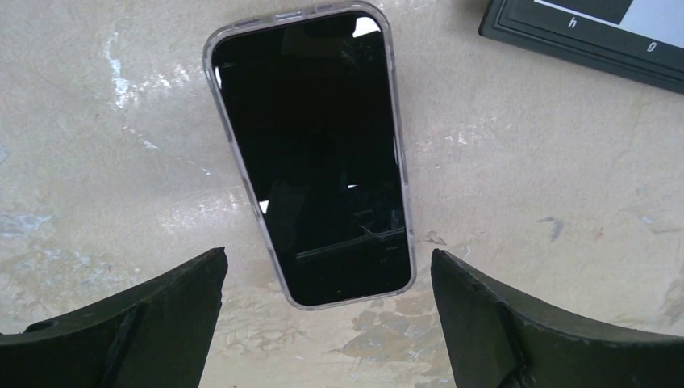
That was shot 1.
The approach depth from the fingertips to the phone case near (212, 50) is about 5.3 cm.
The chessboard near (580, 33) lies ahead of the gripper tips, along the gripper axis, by 5.0 cm.
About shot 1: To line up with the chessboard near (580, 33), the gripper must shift right.
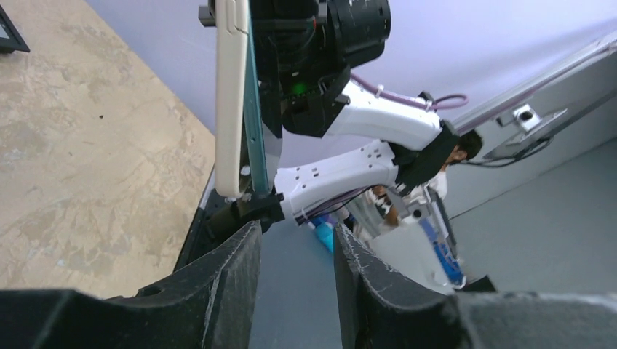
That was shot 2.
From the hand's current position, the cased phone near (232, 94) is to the left.
